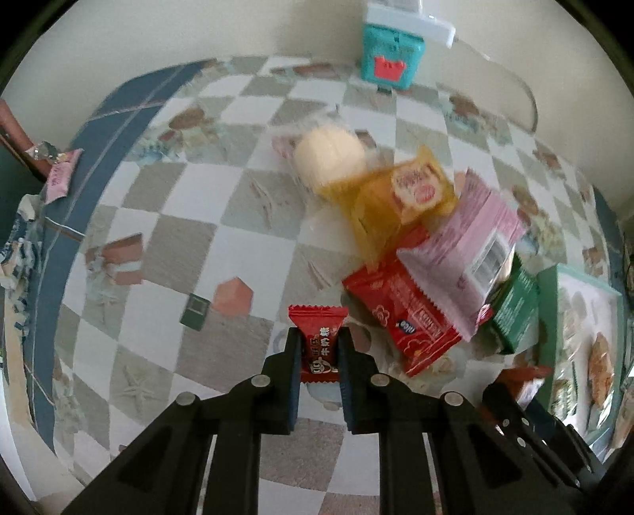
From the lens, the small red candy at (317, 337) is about eleven centimetres away.
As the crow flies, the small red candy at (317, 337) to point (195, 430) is seven centimetres.
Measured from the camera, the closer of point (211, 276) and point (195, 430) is point (195, 430).
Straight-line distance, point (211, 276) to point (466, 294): seventeen centimetres.
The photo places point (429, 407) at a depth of six centimetres.
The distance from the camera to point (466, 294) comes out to eleven centimetres.
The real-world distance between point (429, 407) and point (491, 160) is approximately thirty centimetres.
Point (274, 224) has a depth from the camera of eighteen centimetres.
